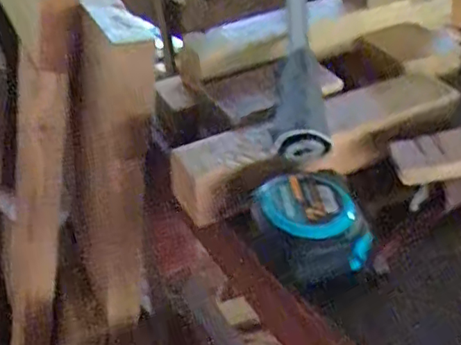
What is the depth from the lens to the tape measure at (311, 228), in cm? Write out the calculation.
Edges: (284, 174), (332, 279)
Actual size parallel to the image plane ≈ 7.8 cm
Size in the image = √((332 − 284)² + (279 − 174)²) = 115 px
Focal length ≈ 550 px
Distance from the camera = focal length × actual size ÷ size in the image = 550 × 7.8 ÷ 115 = 37.3 cm
